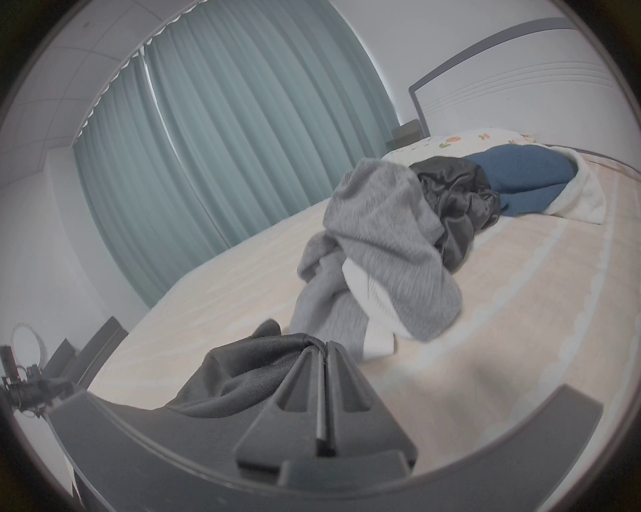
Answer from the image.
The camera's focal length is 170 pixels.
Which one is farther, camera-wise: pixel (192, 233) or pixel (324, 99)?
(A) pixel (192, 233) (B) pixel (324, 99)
A
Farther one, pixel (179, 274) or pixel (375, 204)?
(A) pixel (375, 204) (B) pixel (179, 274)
B
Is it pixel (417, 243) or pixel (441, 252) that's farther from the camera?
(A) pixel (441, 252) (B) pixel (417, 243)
A
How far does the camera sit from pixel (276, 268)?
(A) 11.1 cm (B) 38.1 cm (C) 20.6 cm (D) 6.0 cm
B
